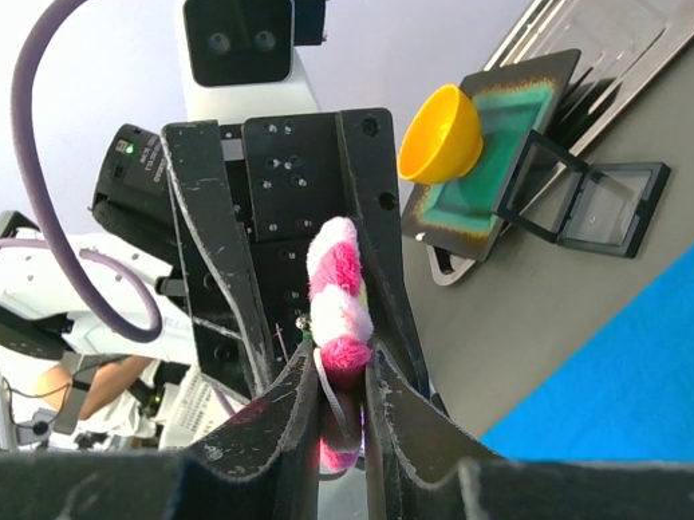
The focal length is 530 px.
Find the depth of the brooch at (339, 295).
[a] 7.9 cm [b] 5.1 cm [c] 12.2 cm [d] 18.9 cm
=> c
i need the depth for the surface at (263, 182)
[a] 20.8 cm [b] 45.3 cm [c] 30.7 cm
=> a
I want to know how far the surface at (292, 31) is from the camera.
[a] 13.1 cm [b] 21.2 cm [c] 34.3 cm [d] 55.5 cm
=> b
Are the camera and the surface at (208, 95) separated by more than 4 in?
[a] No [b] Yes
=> b
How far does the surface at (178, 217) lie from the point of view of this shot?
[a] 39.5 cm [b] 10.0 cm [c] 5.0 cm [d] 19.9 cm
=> d
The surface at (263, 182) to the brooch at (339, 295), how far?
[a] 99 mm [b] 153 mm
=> a
